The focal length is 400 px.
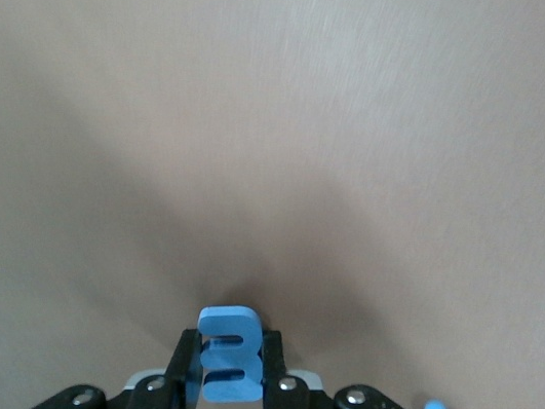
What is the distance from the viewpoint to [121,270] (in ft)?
0.533

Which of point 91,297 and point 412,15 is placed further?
point 91,297

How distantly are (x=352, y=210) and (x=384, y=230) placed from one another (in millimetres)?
14

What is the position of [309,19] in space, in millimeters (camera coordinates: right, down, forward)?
(13, -67, 145)

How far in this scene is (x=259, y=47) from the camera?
0.482 ft

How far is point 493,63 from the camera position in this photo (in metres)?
0.143

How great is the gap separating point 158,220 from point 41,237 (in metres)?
0.052

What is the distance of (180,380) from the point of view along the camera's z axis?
0.123 metres

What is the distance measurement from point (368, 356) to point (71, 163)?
143mm

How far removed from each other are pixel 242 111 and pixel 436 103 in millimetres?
71

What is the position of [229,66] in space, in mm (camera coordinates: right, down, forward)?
(-16, -52, 149)

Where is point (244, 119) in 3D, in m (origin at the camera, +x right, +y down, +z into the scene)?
(-0.011, -0.032, 0.151)

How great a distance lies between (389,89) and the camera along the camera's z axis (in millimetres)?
146

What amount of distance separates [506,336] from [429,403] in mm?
40

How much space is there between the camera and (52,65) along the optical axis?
0.501ft

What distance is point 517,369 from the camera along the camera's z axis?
0.158 meters

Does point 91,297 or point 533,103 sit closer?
point 533,103

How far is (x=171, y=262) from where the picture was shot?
0.161 meters

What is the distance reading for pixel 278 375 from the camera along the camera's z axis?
0.123 metres

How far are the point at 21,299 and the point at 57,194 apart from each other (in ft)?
0.166
